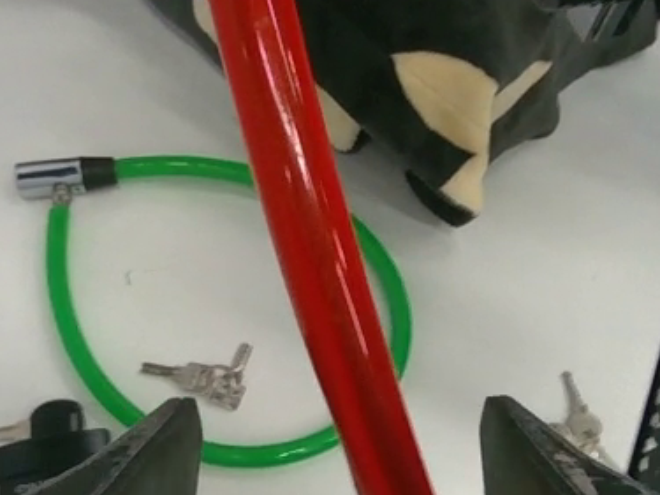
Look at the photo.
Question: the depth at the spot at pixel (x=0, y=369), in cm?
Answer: Somewhere near 41.3 centimetres.

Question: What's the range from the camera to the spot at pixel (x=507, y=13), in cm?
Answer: 42.8 centimetres or so.

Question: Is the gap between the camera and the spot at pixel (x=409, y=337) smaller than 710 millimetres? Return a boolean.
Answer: True

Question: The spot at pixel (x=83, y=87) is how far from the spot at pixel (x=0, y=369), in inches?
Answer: Best guess: 8.3 inches.

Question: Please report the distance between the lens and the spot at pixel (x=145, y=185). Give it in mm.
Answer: Roughly 488 millimetres.

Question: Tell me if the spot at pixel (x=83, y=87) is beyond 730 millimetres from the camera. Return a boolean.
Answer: False

